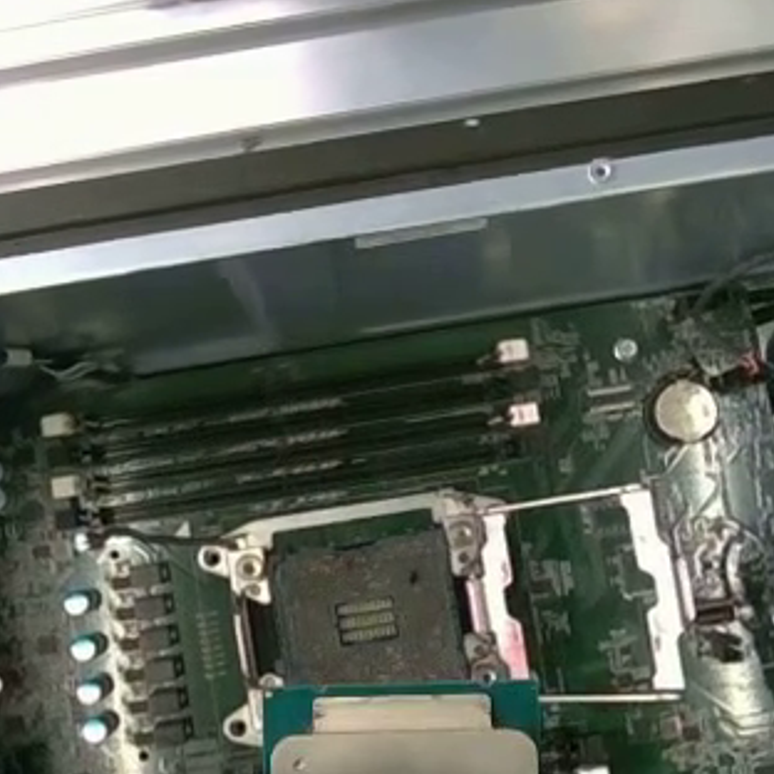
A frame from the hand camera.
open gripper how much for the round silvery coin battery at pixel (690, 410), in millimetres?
Just about 21 millimetres.
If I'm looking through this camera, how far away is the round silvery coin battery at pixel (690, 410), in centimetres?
About 32.0 centimetres from the camera.
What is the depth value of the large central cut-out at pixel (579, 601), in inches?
The camera is 12.6 inches from the large central cut-out at pixel (579, 601).
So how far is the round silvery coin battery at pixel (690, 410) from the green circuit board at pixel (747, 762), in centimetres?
Around 11.5 centimetres.
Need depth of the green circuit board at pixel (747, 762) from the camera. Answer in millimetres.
I'd estimate 316 millimetres.
